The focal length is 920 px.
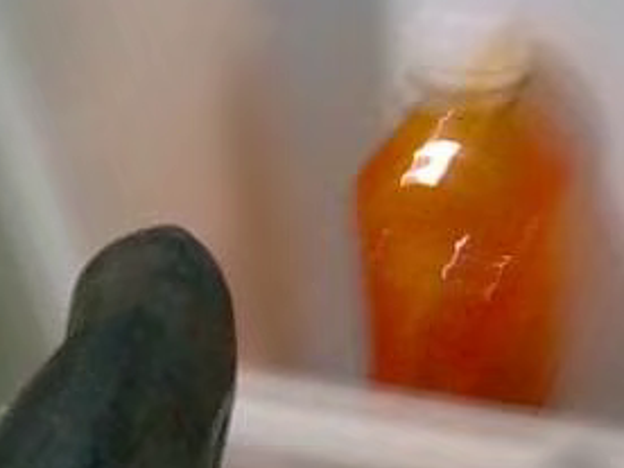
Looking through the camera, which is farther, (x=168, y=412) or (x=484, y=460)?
(x=484, y=460)

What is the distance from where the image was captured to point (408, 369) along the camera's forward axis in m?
0.250

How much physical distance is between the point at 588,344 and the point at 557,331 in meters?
0.011

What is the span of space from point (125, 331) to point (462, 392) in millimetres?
184

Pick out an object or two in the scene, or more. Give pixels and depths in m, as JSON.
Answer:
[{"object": "orange juice bottle", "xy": [466, 240], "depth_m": 0.232}]

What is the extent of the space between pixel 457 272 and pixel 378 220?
0.025m

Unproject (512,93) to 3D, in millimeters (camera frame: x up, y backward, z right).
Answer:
(35, -224, 49)

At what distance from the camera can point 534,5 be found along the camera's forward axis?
0.219 m

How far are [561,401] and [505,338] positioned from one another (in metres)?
0.036

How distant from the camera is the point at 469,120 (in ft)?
0.736

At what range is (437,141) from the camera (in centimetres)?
22.8

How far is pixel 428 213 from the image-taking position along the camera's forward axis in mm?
232

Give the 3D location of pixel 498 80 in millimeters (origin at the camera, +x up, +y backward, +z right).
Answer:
(38, -223, 45)

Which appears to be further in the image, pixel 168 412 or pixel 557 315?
pixel 557 315

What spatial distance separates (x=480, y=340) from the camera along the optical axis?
244 millimetres

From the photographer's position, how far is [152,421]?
7.3cm

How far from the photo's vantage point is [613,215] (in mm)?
235
